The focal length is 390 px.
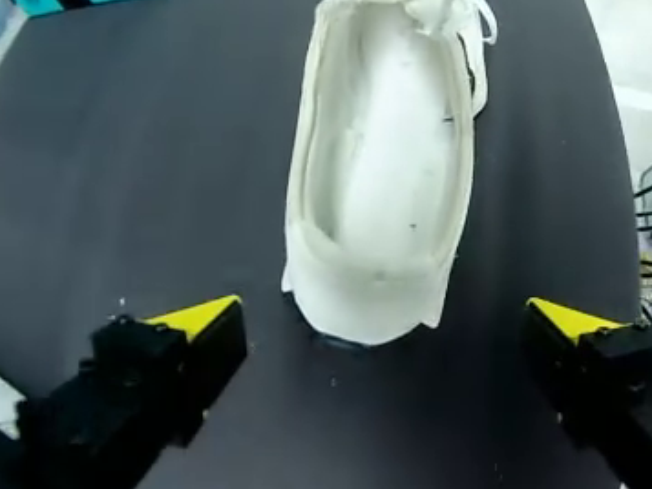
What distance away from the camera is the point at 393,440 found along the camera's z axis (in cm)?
20.4

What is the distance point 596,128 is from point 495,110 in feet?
0.278

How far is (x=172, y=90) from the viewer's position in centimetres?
27.5

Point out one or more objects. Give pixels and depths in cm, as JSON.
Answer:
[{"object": "white sneaker", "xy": [378, 134], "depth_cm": 18.1}]

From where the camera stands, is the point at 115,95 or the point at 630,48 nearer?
the point at 115,95

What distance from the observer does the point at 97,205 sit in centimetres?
26.0

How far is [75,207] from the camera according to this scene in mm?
263

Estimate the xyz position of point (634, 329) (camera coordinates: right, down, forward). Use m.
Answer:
(0.071, 0.025, 0.069)

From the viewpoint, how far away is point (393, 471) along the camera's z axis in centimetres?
19.9

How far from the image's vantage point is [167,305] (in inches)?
9.32

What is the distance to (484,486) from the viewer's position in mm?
189

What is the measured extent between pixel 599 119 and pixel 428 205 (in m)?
0.179

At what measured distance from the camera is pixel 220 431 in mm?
216

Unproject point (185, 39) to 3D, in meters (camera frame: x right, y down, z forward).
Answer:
(-0.131, -0.171, 0.287)

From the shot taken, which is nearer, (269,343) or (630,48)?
(269,343)

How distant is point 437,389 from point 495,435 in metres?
0.049

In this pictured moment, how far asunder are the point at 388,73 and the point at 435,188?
63mm

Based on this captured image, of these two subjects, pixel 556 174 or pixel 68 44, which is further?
pixel 68 44
